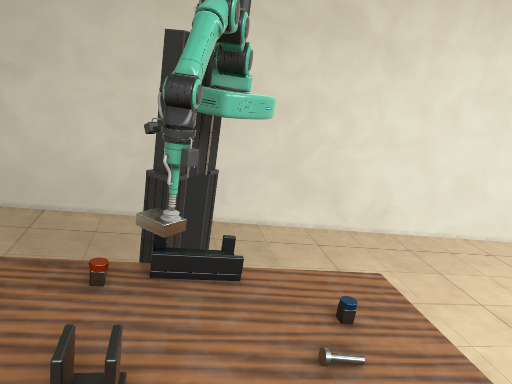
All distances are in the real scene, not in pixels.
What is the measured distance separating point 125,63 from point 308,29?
1.494 meters

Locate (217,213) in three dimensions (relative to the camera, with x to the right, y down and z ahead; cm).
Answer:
(-34.6, 19.3, 361.7)

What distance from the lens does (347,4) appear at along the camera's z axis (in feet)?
10.882

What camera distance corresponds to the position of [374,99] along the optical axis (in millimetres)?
3603

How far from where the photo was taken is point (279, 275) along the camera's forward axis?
1.066 meters

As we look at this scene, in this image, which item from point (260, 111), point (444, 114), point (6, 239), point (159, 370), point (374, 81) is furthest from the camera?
point (444, 114)

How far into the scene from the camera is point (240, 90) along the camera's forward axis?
4.233 ft

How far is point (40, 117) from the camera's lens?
3101 mm

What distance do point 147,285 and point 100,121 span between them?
8.528 feet

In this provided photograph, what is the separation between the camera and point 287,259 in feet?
10.088

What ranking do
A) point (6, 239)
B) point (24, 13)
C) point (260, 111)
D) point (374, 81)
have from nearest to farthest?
point (260, 111), point (6, 239), point (24, 13), point (374, 81)

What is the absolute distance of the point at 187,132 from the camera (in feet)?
2.632

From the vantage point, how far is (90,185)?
130.85 inches

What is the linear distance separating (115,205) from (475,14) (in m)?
3.559

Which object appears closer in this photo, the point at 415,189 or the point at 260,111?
the point at 260,111

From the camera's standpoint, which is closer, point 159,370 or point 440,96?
point 159,370

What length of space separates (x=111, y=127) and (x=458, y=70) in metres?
3.102

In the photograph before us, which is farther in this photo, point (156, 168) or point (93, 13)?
point (93, 13)

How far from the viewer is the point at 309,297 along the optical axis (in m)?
0.977

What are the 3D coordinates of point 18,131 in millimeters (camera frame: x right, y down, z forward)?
(-1827, -465, 3099)

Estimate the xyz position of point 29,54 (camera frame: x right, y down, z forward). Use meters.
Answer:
(-1.667, -1.012, 2.964)

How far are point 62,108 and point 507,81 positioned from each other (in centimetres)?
396.3

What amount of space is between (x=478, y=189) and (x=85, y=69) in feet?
12.550
